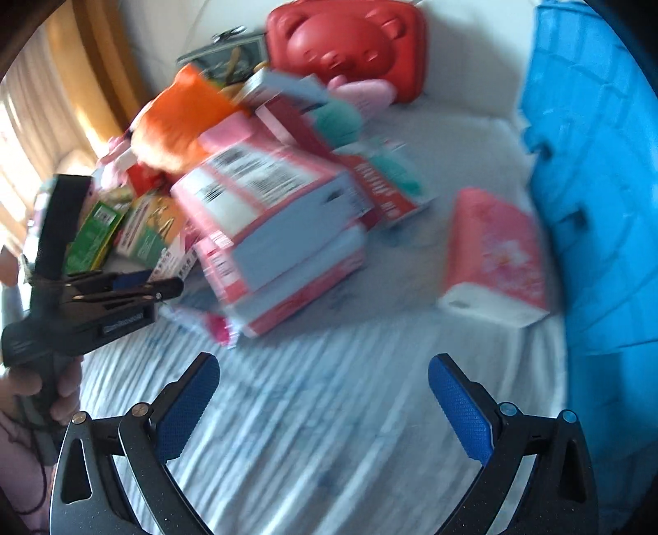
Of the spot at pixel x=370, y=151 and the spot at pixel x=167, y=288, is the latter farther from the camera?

nope

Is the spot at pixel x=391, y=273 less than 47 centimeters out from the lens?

yep

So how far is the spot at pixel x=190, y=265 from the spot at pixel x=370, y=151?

around 22.4 centimeters

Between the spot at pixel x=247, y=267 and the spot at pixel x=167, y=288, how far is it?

around 10.6 centimeters

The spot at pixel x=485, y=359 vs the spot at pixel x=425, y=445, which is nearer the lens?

the spot at pixel x=425, y=445

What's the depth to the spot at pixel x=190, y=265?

around 21.9 centimeters

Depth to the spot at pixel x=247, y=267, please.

around 13.9 centimeters

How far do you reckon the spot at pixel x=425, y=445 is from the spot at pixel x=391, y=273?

around 14.9 centimeters

